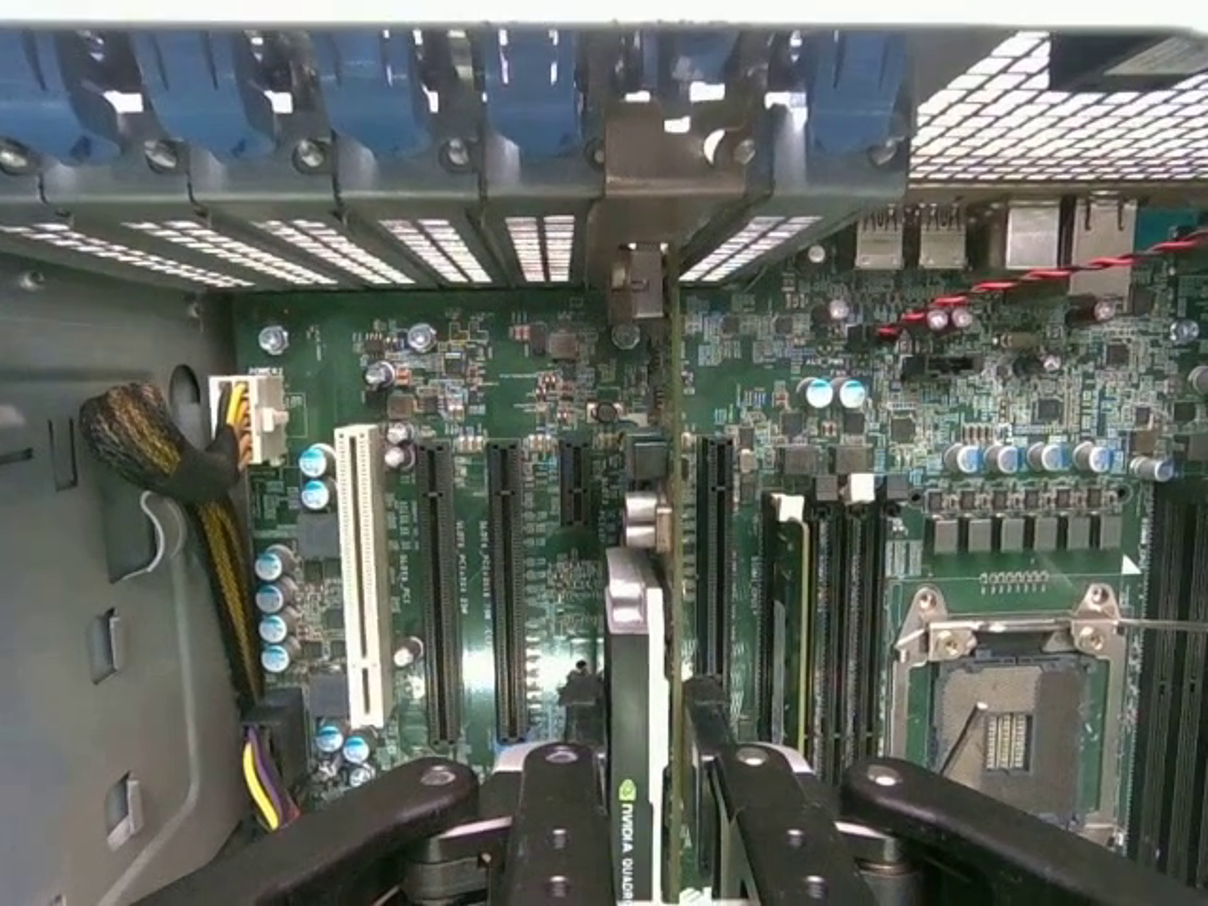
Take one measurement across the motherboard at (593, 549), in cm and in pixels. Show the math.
Real span ≈ 27.6 cm
Edge pixels: (258, 548), (1151, 553)
Span in the image = √((1151 - 258)² + (553 - 548)²) = 893 px
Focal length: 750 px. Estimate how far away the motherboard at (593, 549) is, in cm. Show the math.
Distance from the camera = focal length × real span / span in the image = 750 × 27.6 / 893 = 23.2 cm
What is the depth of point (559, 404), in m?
0.219
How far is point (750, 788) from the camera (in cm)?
10.0
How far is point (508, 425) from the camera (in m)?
0.219
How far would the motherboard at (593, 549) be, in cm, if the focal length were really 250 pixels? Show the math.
Distance from the camera = focal length × real span / span in the image = 250 × 27.6 / 893 = 7.7 cm
